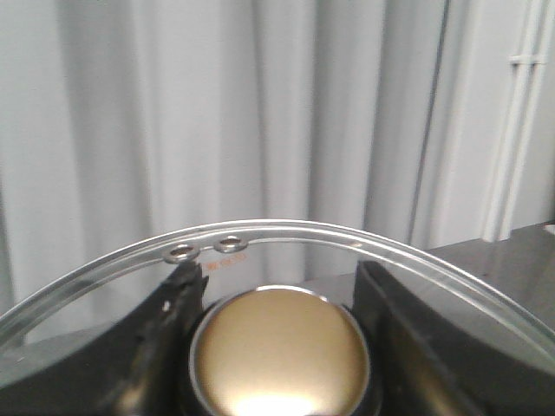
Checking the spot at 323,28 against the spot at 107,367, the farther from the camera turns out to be the spot at 323,28.
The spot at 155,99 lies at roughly 0.53 meters from the camera.
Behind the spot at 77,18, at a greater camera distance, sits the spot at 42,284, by 0.08 meters.
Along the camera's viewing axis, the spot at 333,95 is 0.65 meters out.
